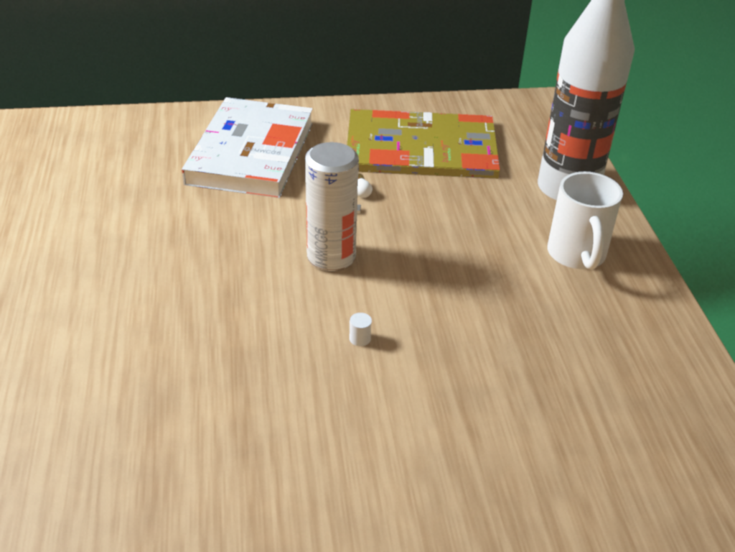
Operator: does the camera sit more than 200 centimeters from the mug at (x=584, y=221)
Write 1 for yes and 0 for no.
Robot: 0
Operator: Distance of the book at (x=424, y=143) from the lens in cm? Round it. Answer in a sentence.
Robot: From where the picture was taken, the book at (x=424, y=143) is about 114 centimeters away.
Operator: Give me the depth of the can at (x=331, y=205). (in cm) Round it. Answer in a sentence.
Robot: The depth of the can at (x=331, y=205) is 90 centimeters.
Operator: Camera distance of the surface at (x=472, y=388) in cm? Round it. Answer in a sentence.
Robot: The distance between the lens and the surface at (x=472, y=388) is 84 centimeters.
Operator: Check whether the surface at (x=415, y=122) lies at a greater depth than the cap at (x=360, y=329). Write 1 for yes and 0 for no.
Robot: 1
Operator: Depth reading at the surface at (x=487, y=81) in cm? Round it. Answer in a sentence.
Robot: Judging by eye, the surface at (x=487, y=81) is 153 centimeters from the camera.
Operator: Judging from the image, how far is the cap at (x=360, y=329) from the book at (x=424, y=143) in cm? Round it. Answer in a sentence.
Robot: The Euclidean distance from the cap at (x=360, y=329) to the book at (x=424, y=143) measures 36 centimeters.
